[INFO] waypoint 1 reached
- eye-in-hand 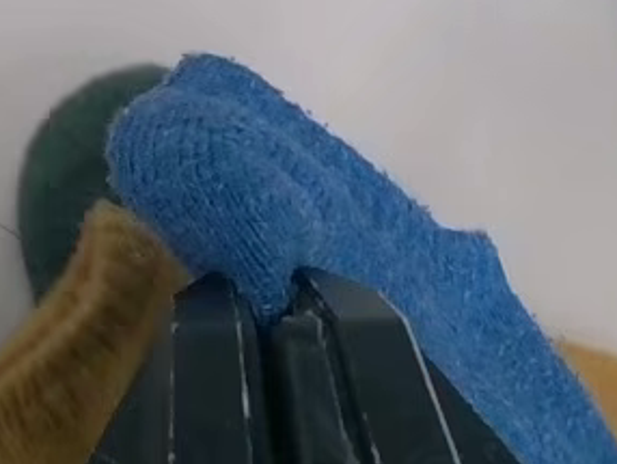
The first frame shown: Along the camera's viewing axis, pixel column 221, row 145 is 0.091 meters out.
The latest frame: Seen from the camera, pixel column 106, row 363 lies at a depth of 0.115 meters.
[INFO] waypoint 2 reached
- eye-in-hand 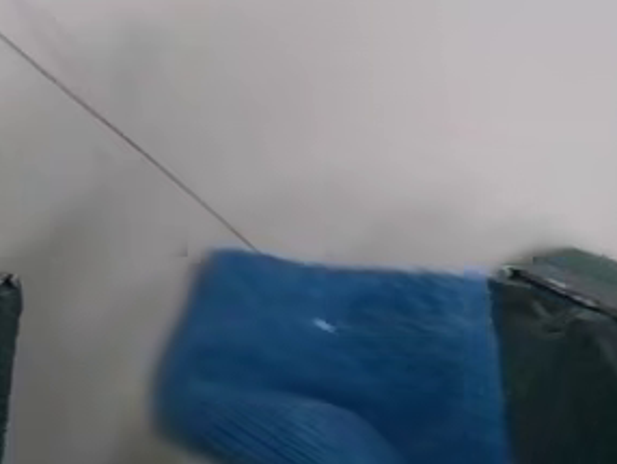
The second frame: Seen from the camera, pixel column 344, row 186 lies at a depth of 0.191 meters.
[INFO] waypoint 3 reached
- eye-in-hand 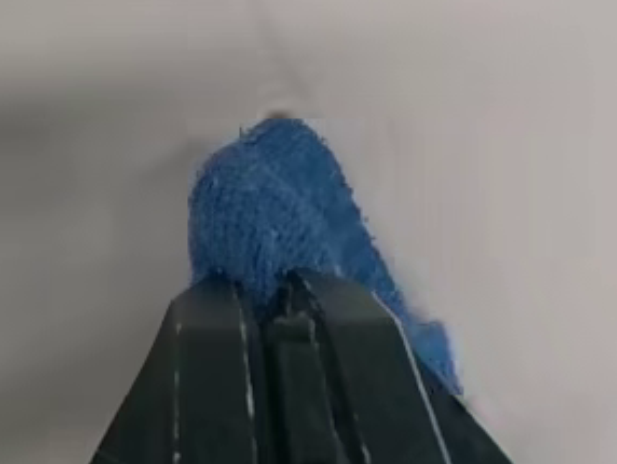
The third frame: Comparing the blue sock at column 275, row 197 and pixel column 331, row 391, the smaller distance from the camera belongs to pixel column 331, row 391.
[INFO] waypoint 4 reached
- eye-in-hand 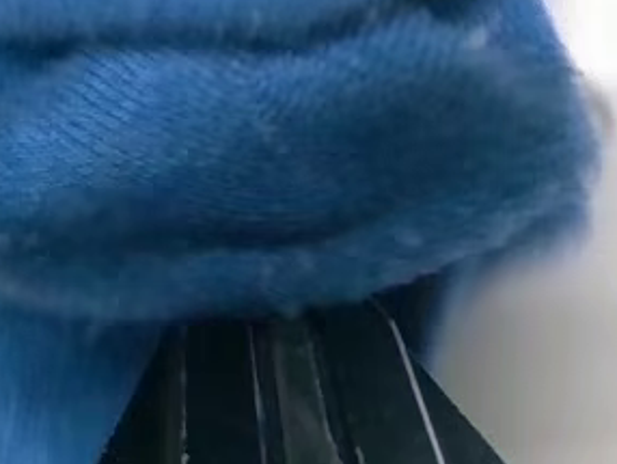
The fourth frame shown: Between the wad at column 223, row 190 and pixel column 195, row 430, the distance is 0.020 meters.
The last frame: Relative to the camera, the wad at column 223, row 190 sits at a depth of 0.071 meters.
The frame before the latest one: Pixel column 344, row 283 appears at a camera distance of 0.088 meters.
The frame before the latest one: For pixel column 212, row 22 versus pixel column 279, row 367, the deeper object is pixel column 212, row 22.
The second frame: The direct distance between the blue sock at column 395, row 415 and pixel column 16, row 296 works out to 0.073 meters.
